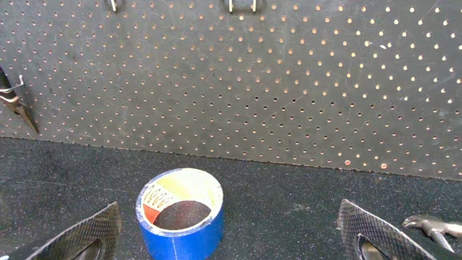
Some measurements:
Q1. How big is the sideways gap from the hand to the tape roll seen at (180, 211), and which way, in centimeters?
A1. Left by 6.2 centimeters.

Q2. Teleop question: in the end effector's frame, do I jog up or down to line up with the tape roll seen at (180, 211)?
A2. Down.

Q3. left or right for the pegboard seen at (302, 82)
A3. Right.

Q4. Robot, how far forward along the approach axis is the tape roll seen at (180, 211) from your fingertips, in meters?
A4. Roughly 0.132 meters.

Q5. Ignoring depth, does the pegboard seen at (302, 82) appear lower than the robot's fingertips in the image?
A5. No.

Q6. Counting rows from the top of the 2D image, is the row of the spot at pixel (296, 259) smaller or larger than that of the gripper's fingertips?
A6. Larger.

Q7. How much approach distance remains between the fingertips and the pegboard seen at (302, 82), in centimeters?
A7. Roughly 23.7 centimeters.

